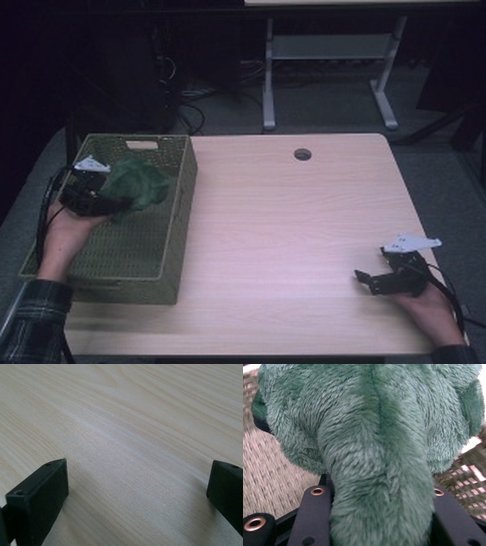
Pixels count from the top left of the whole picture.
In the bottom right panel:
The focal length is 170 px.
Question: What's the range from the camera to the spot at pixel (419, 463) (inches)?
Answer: 2.6

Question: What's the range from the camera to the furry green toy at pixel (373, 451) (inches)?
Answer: 2.5

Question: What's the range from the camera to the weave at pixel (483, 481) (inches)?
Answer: 6.9

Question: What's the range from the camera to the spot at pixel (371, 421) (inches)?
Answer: 2.6

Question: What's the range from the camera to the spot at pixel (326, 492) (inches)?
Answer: 3.1

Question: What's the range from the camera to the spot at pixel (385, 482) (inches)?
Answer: 2.4

